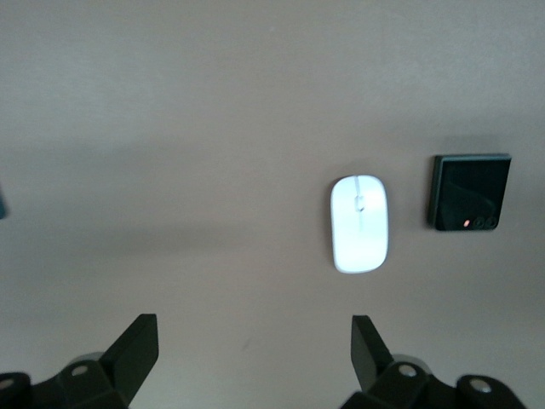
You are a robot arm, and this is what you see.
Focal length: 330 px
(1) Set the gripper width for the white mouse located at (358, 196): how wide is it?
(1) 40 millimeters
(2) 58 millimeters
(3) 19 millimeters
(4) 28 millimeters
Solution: (2)
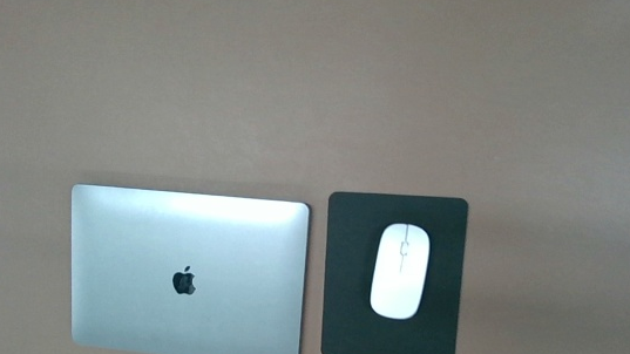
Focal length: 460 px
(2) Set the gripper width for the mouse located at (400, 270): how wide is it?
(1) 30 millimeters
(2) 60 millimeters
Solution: (2)
